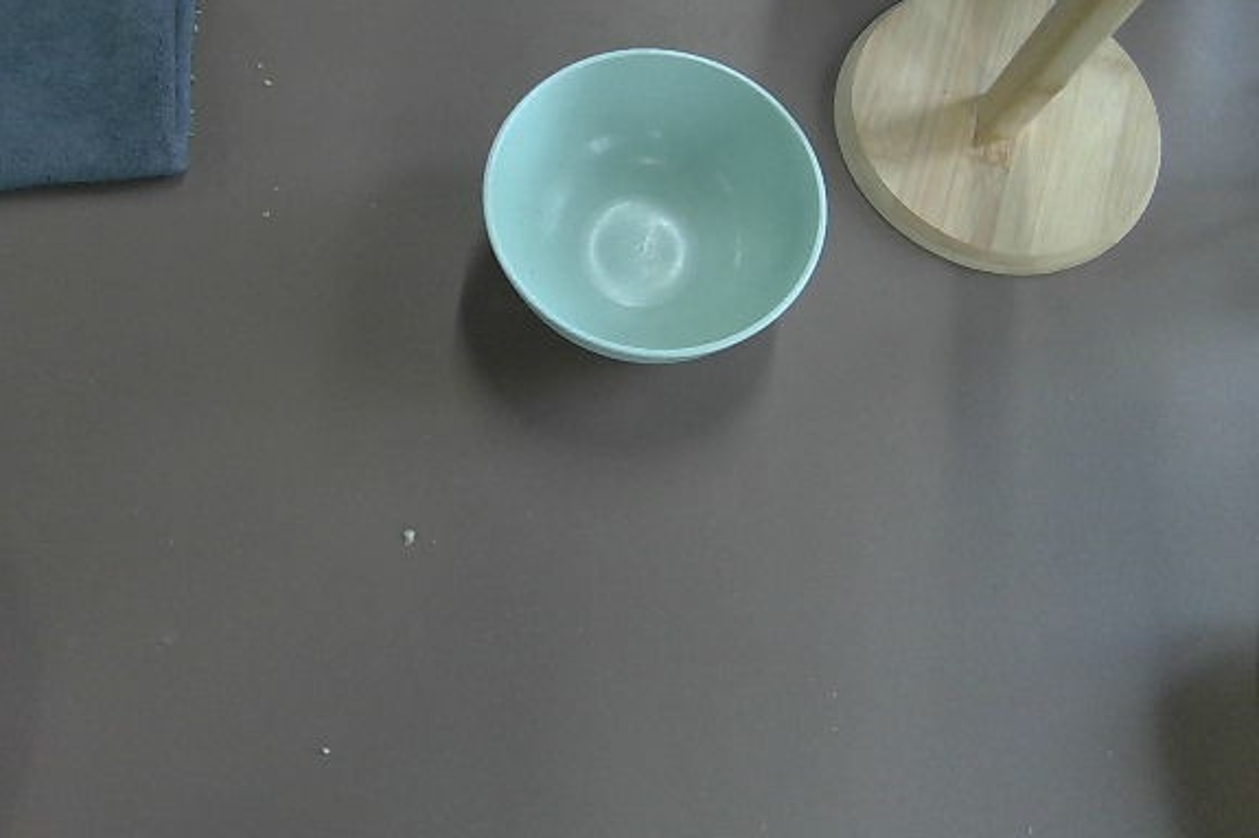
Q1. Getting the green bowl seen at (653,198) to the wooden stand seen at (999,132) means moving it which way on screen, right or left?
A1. right

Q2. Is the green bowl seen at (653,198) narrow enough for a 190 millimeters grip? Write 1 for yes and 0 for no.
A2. 1

